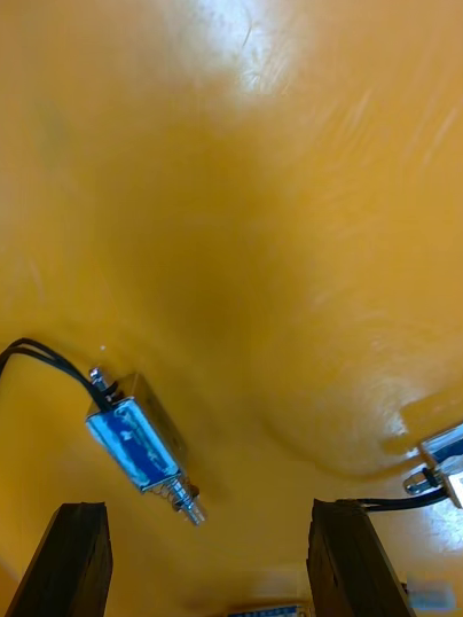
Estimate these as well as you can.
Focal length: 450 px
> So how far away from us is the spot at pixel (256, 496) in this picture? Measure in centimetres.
14.7 centimetres, roughly.
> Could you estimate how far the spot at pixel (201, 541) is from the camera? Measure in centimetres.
I'd say 15.4 centimetres.
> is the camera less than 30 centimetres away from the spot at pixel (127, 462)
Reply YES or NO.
YES
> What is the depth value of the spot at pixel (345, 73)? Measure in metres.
About 0.100 metres.
